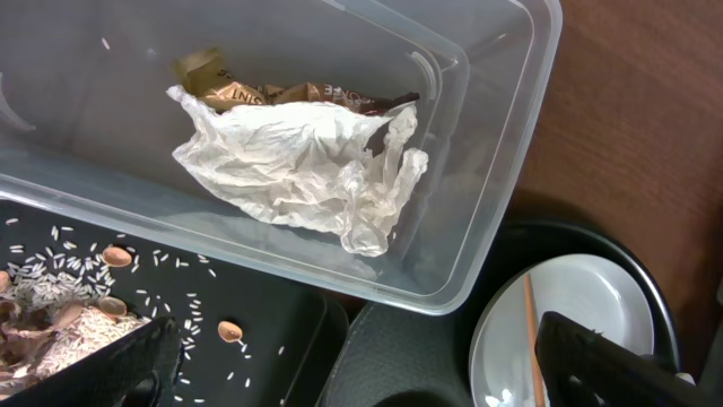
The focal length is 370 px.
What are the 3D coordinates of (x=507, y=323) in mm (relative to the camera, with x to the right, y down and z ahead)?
(128, 106, 323)

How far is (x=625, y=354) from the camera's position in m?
0.069

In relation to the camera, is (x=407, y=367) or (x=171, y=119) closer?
(x=171, y=119)

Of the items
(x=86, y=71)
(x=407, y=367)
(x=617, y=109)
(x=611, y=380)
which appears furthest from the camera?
(x=617, y=109)

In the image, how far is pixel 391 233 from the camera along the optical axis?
11.35 inches

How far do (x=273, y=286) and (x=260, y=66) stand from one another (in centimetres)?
16.1

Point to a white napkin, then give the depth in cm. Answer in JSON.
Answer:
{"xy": [305, 170], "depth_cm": 24.6}

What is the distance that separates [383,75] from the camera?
28.0 centimetres

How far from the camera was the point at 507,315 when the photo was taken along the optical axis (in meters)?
0.322

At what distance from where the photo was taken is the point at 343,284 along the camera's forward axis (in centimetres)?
18.4

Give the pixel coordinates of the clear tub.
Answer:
(496, 170)

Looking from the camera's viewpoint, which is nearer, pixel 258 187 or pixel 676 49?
pixel 258 187

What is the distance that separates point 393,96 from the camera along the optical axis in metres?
0.284

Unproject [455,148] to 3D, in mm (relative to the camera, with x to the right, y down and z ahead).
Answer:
(68, -41, 269)

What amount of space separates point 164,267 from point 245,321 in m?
0.070

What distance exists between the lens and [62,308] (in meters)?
0.240

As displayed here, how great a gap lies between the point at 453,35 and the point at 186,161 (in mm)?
208

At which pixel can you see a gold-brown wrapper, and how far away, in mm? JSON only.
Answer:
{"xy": [271, 93], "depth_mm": 238}

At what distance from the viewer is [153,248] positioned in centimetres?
25.4

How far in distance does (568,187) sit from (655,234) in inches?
4.57
